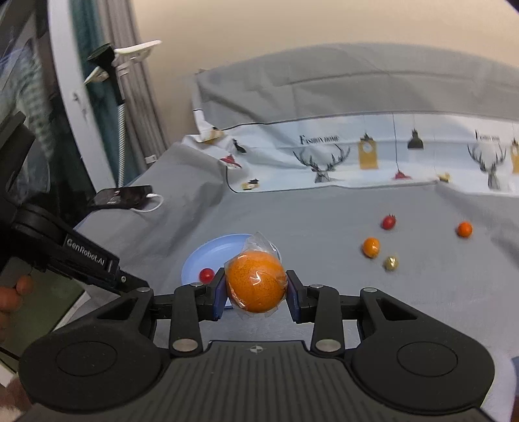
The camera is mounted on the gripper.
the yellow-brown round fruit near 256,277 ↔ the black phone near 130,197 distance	44.9 centimeters
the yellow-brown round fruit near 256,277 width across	3.0 centimeters
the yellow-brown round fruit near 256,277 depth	11.7 centimeters
